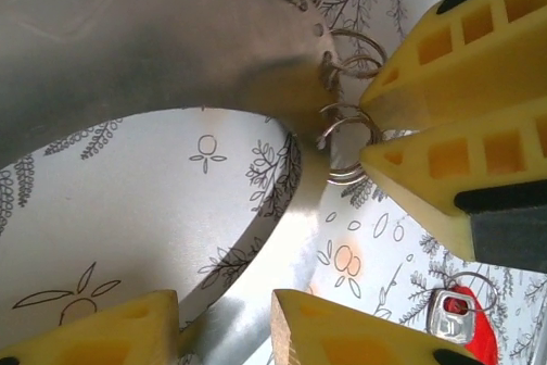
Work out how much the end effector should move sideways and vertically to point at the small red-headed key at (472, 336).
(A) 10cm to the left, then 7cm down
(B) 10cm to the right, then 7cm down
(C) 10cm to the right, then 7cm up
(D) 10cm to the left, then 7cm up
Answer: (B)
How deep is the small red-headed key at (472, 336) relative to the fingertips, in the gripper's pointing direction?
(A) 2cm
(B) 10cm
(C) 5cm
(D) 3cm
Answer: (C)
